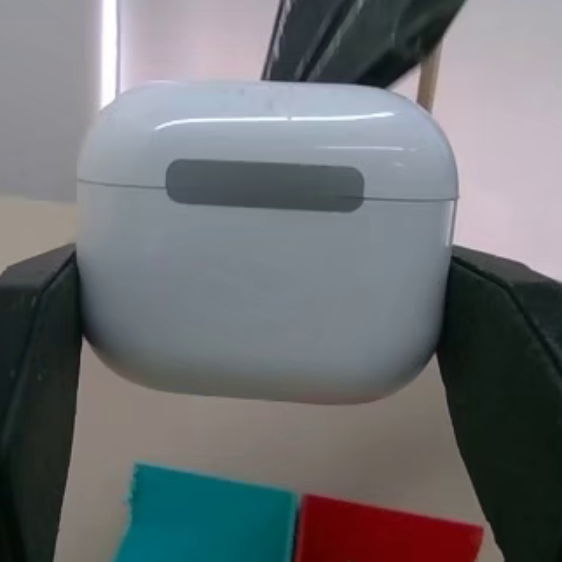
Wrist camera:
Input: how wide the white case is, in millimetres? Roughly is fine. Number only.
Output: 48
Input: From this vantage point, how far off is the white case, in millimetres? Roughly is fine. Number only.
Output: 87
